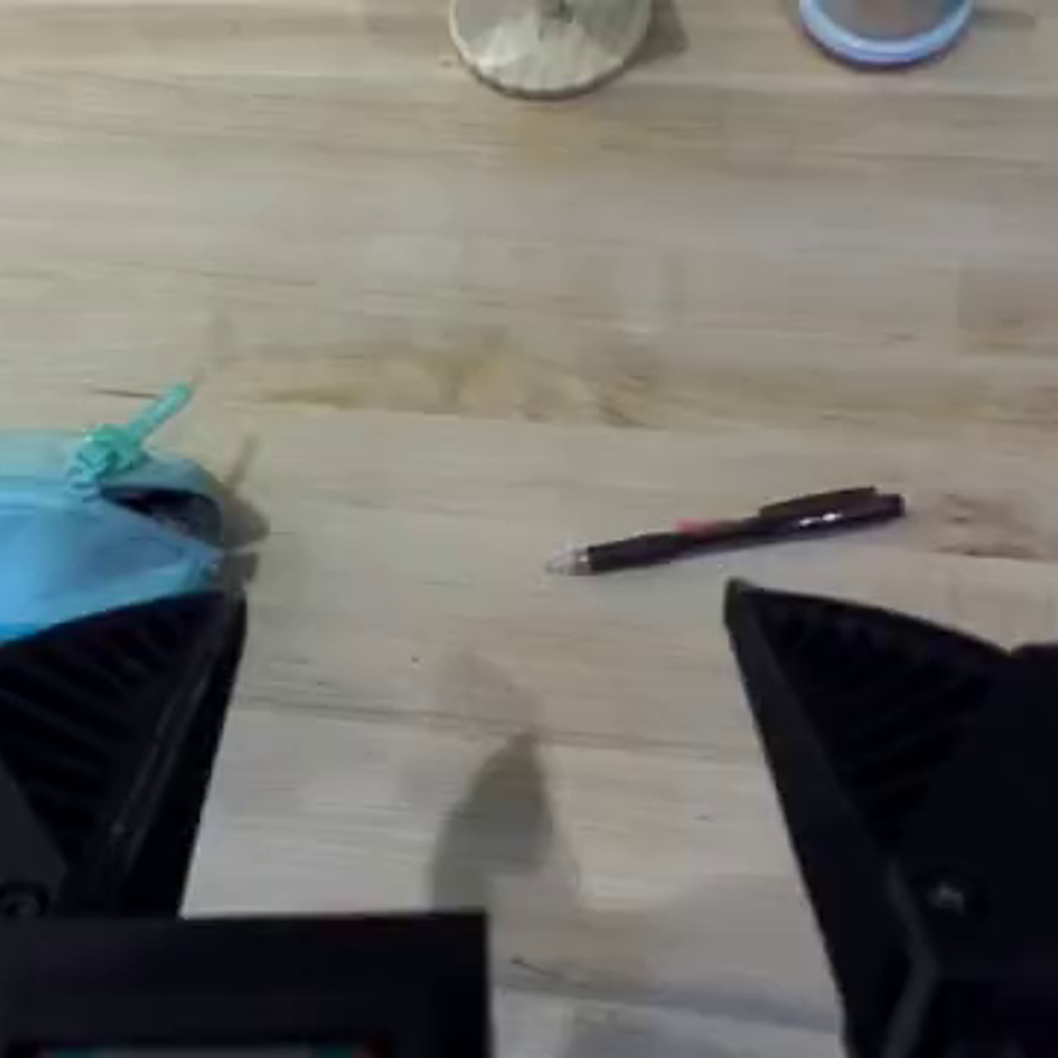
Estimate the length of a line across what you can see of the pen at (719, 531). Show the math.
True size ~ 14.2 cm
Endpoints: (552, 561), (902, 499)
Size in the image = sqrt((902 - 552)**2 + (561 - 499)**2) = 355 px
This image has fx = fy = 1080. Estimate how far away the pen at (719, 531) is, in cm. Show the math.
Depth = focal length * true size / size in the image = 1080 * 14.2 / 355 = 43.2 cm
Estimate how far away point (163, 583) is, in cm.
42.7
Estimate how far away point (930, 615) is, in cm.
42.0
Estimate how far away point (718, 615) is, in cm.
43.0
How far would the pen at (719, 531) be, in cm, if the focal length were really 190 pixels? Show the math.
Depth = focal length * true size / size in the image = 190 * 14.2 / 355 = 7.6 cm
